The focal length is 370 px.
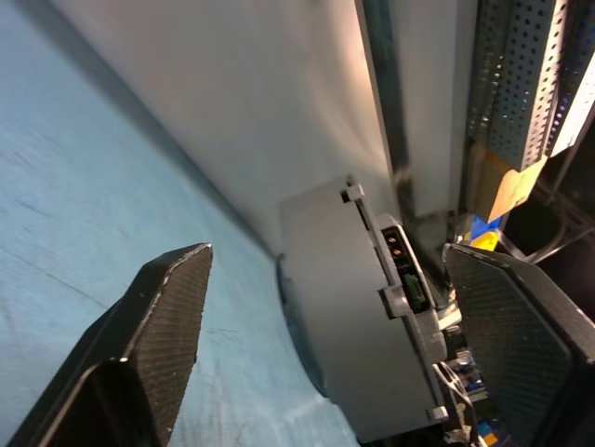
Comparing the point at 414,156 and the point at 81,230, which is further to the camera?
the point at 414,156

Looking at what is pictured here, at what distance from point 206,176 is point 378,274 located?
2.206 ft

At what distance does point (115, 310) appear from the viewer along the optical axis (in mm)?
68

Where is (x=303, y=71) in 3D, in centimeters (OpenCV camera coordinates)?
(1.6, -34.1, 80.4)

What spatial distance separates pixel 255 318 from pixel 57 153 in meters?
0.323

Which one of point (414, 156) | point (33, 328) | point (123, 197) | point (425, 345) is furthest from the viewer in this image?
point (414, 156)

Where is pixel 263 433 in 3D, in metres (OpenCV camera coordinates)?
(-0.030, 0.188, 0.333)

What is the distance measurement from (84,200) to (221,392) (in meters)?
0.187

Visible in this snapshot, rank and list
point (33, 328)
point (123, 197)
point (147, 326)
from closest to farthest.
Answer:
point (147, 326), point (33, 328), point (123, 197)

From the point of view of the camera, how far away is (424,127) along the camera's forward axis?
0.785 meters

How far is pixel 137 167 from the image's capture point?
1.369 feet

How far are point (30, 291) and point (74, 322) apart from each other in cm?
2.8

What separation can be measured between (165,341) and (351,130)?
38.31 inches

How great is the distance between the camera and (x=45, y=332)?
0.581 feet

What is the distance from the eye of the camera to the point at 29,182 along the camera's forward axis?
0.747 ft

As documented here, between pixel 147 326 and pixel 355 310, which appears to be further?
pixel 355 310

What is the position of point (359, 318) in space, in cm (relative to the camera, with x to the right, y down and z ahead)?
(1.6, 2.3, 9.3)

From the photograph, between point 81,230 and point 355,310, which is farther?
point 81,230

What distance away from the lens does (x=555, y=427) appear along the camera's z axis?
6.5cm

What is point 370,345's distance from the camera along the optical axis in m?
0.093

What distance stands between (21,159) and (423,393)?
265 mm

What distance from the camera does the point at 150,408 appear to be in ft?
0.212

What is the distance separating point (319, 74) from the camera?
828 mm
